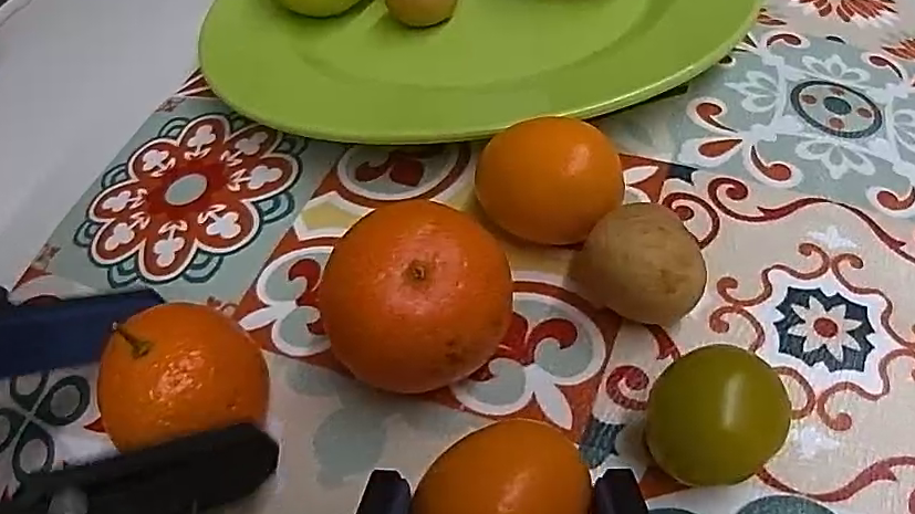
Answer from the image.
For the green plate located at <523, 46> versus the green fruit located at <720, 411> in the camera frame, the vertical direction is up.
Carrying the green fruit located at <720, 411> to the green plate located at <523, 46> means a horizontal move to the left in the frame.
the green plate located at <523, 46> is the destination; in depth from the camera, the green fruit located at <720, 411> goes farther
